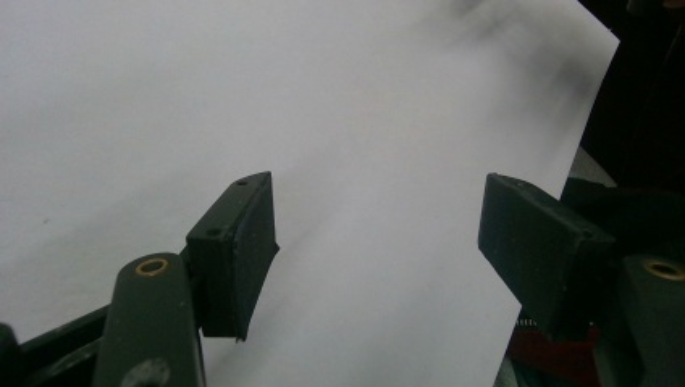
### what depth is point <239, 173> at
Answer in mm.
164 mm

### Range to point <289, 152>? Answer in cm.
18.0 cm

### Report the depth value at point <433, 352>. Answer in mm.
165 mm

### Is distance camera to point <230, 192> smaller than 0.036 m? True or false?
false

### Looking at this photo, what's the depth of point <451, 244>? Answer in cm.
19.7 cm

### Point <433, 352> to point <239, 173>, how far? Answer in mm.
124 mm

